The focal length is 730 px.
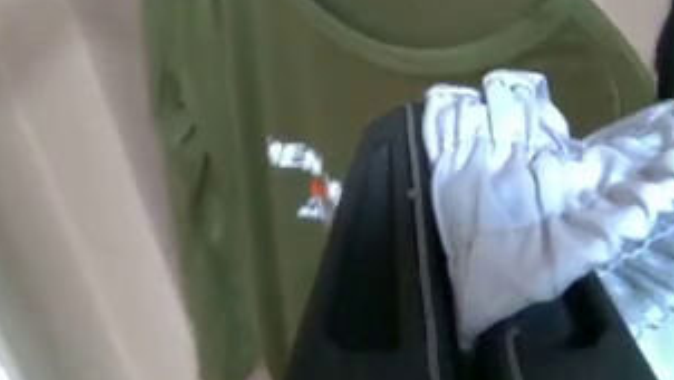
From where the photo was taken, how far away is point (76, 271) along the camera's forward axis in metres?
0.834

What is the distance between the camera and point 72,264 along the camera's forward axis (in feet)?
2.717

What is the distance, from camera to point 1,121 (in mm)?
718

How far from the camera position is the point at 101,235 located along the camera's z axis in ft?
2.697

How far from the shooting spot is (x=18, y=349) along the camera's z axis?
2.768 feet

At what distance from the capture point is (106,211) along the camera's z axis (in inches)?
31.74

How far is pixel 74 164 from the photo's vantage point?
0.768 meters
